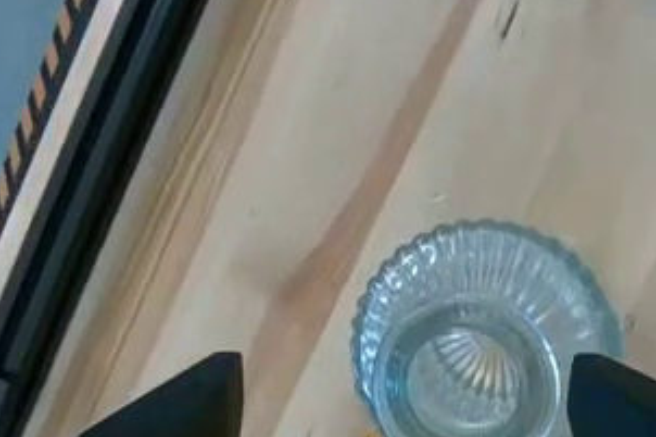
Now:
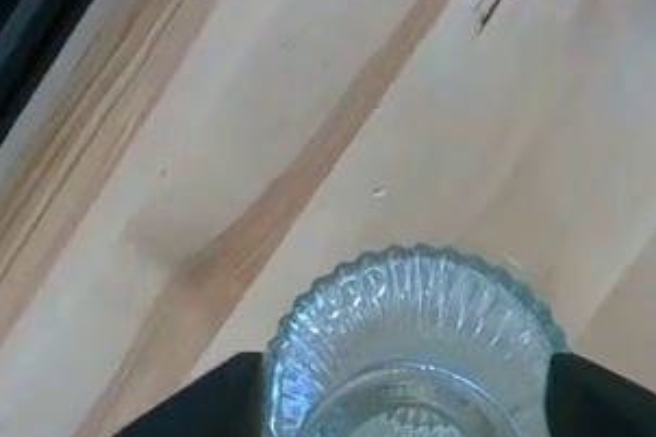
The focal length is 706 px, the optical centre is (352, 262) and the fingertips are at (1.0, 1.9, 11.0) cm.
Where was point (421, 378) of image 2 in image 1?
[472, 305]
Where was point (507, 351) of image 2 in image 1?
[550, 302]
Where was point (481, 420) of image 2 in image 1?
[523, 345]
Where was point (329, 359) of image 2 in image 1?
[397, 315]
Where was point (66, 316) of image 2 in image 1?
[187, 350]
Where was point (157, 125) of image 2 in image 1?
[240, 173]
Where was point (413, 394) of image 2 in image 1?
[466, 317]
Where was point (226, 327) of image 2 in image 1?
[323, 337]
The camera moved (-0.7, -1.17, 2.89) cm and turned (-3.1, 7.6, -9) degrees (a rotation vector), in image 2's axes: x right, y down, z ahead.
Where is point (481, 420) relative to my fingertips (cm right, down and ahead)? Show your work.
Match in image 1: (523, 345)
Lens distortion: small
With the camera's turn undone = (523, 345) rotated by (3.1, -7.6, 9) degrees = (414, 323)
Disparity in y = 323 - 420 = -97 px
Pixels from centre = 323 - 262 = 61 px
Depth = (focal length * move down - pixels from centre * move ahead) / disparity = (706 * (-1.17) - 61 * 2.89) / (-97) = (-826.02 - 176.29) / (-97) = -1002.31 / (-97) = 10.3 cm
Right of the camera = (x - centre x) * depth / focal length = (481 - 352) * 10.3 / 706 = 1.9 cm
Down from the camera = (y - centre y) * depth / focal length = (420 - 262) * 10.3 / 706 = 2.3 cm
Offset = (right, down, depth) - fingertips = (1.9, 2.3, 10.3) - (1.0, 1.9, 11.0) = (0.9, 0.4, -0.7) cm
Between the fingers? yes
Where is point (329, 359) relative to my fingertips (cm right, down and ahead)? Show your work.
Match in image 1: (397, 315)
Lens distortion: small
With the camera's turn undone = (397, 315) rotated by (3.1, -7.6, 9) degrees = (298, 276)
Disparity in y = 276 - 359 = -83 px
Pixels from centre = 276 - 262 = 14 px
Depth = (focal length * move down - pixels from centre * move ahead) / disparity = (706 * (-1.17) - 14 * 2.89) / (-83) = (-826.02 - 40.46) / (-83) = -866.48 / (-83) = 10.4 cm
Right of the camera = (x - centre x) * depth / focal length = (329 - 352) * 10.4 / 706 = -0.3 cm
Down from the camera = (y - centre y) * depth / focal length = (359 - 262) * 10.4 / 706 = 1.4 cm
Offset = (right, down, depth) - fingertips = (-0.3, 1.4, 10.4) - (1.0, 1.9, 11.0) = (-1.3, -0.5, -0.6) cm
Between the fingers? yes
